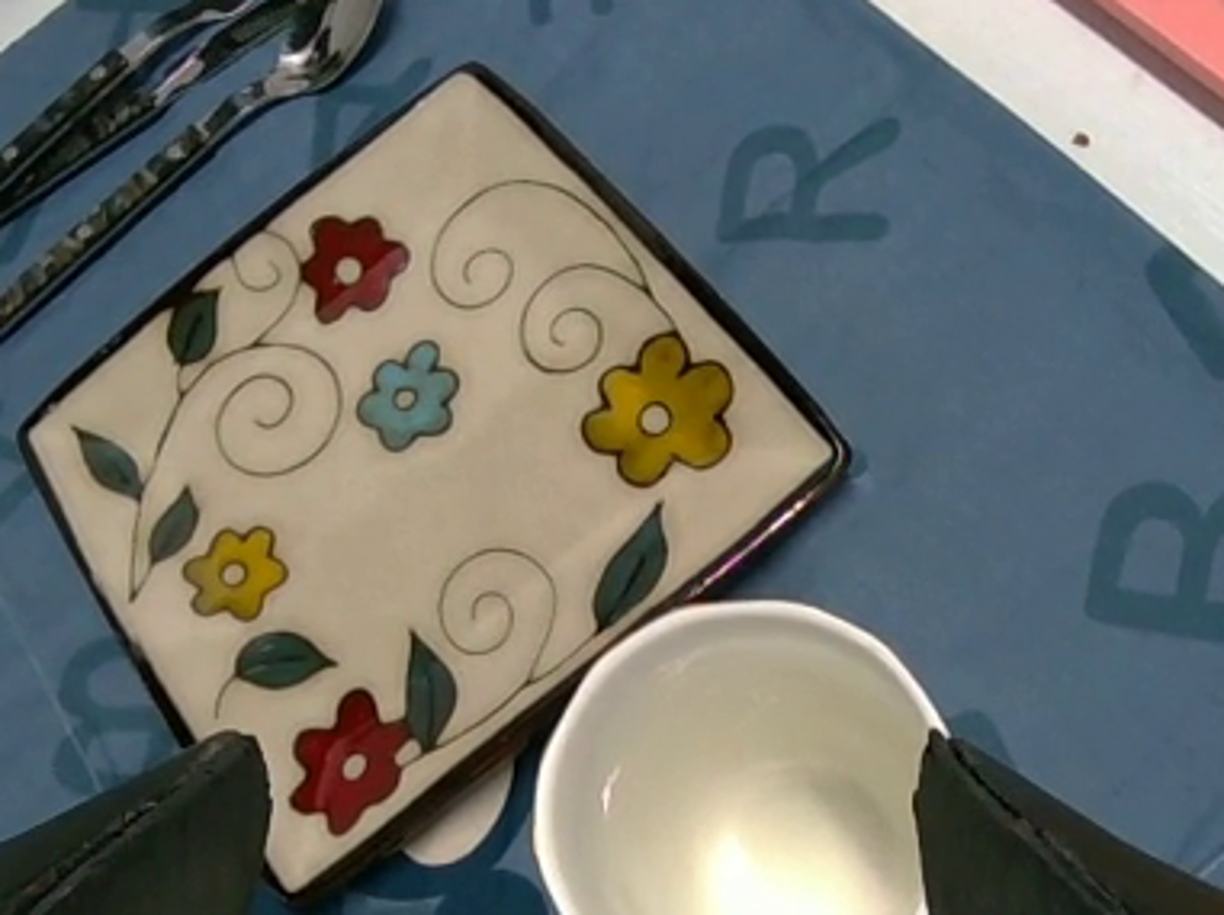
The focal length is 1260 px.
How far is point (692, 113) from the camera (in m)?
0.429
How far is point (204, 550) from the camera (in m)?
0.414
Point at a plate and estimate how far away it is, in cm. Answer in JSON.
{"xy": [438, 431], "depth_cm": 40.7}
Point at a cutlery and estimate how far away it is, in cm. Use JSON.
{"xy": [338, 11], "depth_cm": 46.0}
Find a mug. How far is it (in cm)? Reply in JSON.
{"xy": [724, 791], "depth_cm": 27.2}
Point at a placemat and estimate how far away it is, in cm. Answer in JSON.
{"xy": [1151, 560], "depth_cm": 34.7}
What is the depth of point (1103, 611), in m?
0.346
